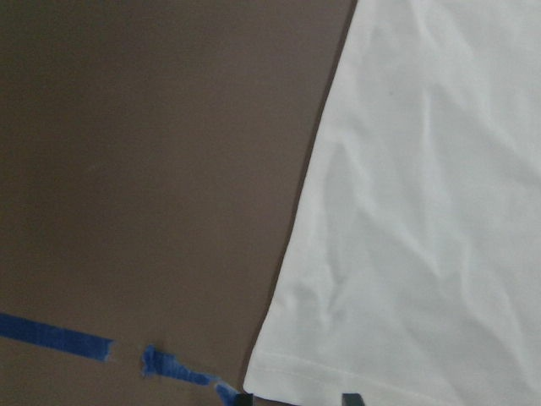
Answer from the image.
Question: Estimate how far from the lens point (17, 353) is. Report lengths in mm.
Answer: 175

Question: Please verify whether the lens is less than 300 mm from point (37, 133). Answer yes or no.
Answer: Yes.

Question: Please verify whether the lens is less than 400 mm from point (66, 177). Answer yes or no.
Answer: Yes.

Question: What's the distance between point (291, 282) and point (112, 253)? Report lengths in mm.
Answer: 81

